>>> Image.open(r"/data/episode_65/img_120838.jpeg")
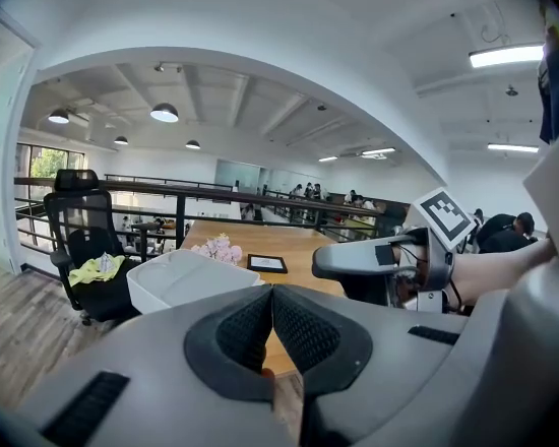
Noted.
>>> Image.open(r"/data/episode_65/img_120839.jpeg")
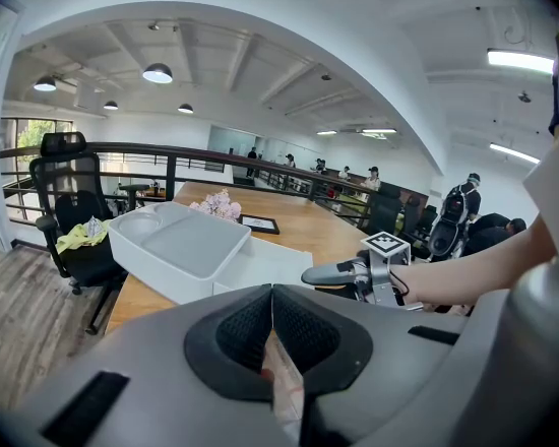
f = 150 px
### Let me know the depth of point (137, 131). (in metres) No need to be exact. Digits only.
3.6

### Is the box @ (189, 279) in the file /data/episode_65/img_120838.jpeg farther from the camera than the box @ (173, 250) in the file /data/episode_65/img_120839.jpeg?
yep

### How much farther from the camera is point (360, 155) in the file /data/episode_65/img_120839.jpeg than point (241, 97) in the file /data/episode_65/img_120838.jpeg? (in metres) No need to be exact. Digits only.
2.0

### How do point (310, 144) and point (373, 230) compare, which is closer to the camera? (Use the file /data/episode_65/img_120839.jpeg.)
point (373, 230)

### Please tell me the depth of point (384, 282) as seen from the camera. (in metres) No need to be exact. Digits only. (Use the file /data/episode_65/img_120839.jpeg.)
0.2

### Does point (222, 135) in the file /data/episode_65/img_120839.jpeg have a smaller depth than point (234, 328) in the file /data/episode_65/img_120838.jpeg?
nope

